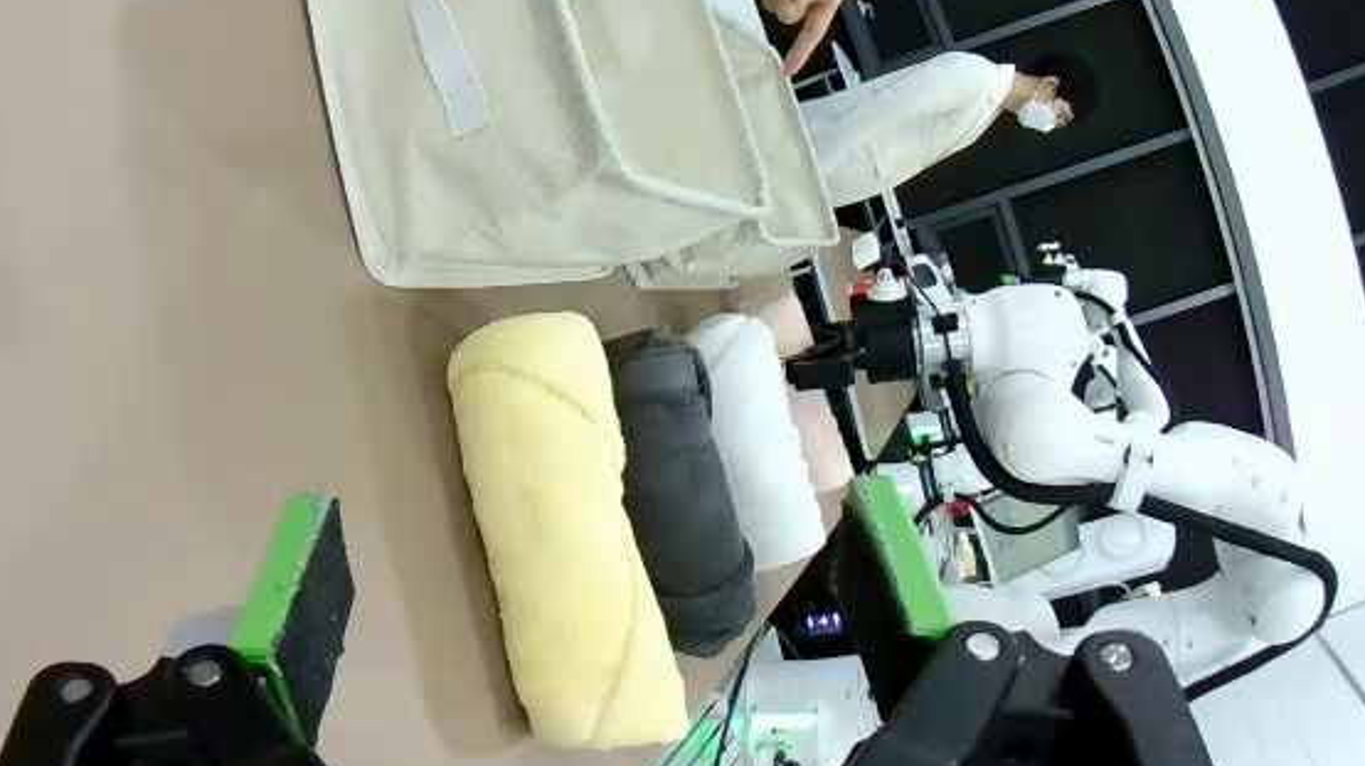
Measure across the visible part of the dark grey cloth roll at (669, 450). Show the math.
Actual size: about 21.0 cm
Edges: (639, 331), (720, 651)
Size in the image = sqrt((720 - 639)^2 + (651 - 331)^2) = 330 px
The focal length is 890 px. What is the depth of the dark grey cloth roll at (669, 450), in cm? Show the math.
Distance from the camera = focal length * actual size / size in the image = 890 * 21.0 / 330 = 56.6 cm
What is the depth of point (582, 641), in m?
0.387
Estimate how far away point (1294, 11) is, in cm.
315.0
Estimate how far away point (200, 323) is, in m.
0.318
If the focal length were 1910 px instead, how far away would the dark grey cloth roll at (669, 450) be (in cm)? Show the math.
Distance from the camera = focal length * actual size / size in the image = 1910 * 21.0 / 330 = 121.5 cm
